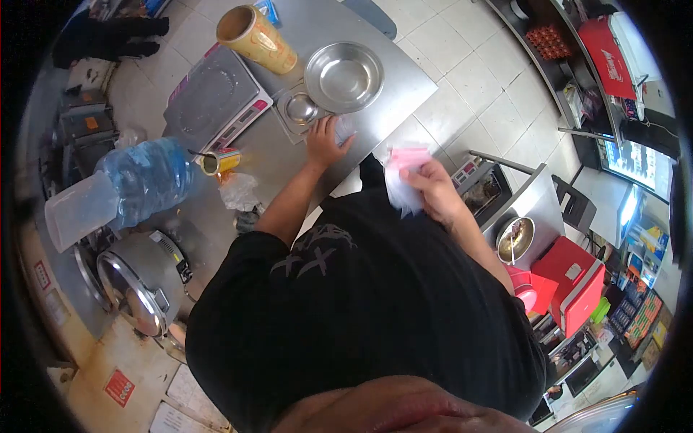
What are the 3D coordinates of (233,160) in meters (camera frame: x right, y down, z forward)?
(-0.363, -0.165, 0.613)

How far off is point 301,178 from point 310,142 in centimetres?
10.7

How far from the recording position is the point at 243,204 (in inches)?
27.45

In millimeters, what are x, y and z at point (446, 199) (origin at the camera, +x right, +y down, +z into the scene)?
(162, -24, 346)

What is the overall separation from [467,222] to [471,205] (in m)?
1.01

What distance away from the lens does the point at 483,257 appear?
35.9 centimetres

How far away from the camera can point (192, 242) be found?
829 millimetres

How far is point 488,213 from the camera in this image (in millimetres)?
1279

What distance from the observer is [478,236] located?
36.4cm

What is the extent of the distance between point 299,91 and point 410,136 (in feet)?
3.19

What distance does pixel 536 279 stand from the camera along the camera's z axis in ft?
2.39

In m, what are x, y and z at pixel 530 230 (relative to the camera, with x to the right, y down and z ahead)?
(0.823, 0.079, 0.758)

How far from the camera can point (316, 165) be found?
58.6 cm

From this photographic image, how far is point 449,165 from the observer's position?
143.2 centimetres

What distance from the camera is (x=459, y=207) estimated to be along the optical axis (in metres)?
0.35
